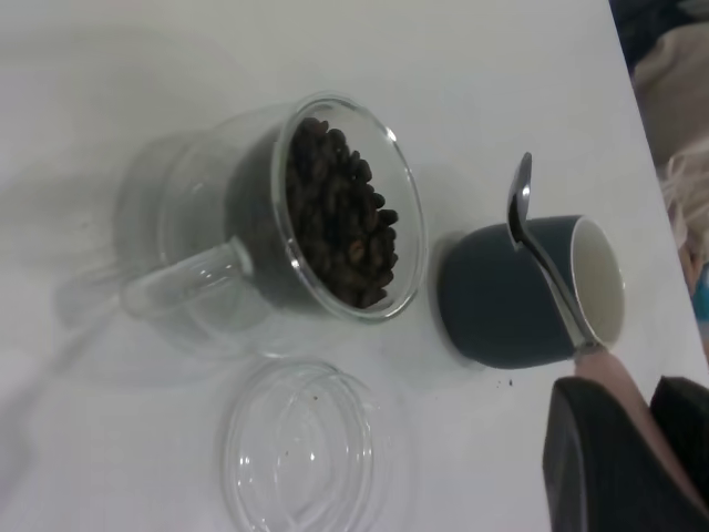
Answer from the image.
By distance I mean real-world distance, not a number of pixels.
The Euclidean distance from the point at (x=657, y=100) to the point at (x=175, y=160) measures 0.95 m.
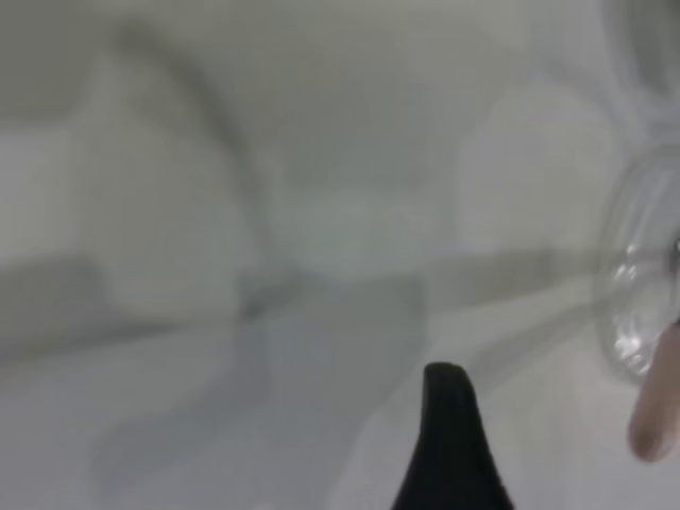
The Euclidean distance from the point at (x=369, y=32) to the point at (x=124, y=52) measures 0.06 m.
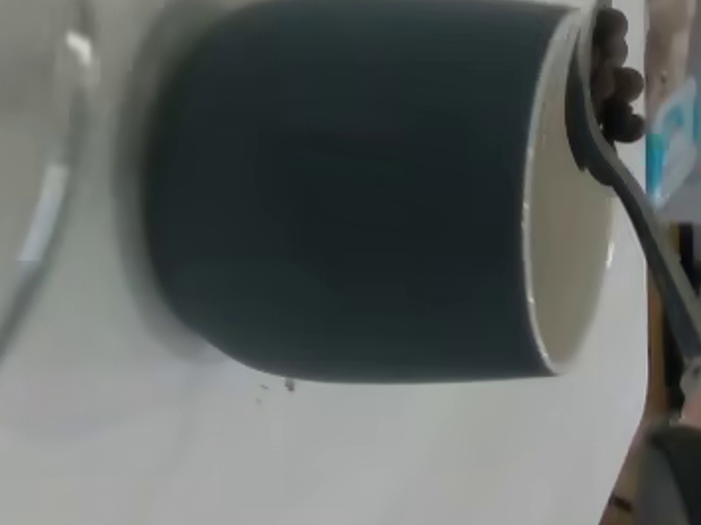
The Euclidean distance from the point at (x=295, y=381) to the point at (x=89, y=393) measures 0.10 m.
